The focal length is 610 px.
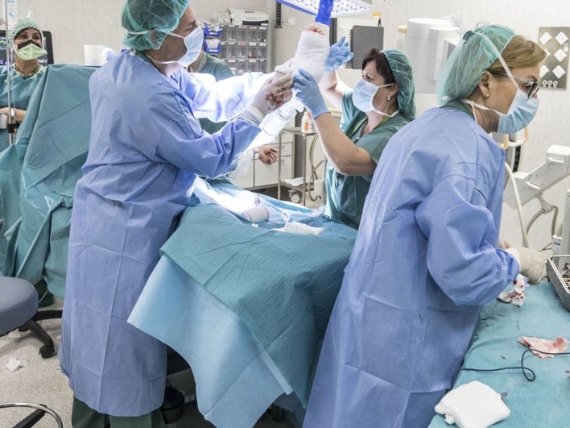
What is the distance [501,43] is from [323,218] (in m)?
1.05

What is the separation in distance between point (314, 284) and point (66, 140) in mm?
1576

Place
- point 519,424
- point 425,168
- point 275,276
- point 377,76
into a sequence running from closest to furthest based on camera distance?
1. point 519,424
2. point 425,168
3. point 275,276
4. point 377,76

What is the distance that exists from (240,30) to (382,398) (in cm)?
522

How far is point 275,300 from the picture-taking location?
5.65 ft

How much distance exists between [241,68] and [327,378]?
5.01 metres

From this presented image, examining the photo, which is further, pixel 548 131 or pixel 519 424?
pixel 548 131

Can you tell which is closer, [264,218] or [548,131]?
[264,218]

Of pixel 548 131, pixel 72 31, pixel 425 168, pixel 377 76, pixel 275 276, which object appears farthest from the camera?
pixel 72 31

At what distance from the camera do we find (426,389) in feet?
4.59

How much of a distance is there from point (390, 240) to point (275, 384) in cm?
65

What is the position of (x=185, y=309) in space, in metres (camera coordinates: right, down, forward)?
(-0.30, 0.29, 1.93)

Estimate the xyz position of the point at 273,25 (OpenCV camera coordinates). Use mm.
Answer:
(-115, -1980, 6396)

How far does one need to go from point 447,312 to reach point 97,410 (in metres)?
1.27

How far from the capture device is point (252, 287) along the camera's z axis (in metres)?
1.73

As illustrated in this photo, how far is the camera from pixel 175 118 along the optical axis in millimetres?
1894

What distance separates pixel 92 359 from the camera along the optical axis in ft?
6.82

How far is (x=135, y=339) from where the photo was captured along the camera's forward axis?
2041 millimetres

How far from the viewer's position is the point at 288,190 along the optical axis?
5.93 m

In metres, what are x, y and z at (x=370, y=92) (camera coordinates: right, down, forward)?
(0.30, -0.43, 2.12)

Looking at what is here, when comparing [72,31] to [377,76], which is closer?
[377,76]

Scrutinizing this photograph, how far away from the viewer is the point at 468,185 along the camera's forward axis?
51.3 inches

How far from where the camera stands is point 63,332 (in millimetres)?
2236
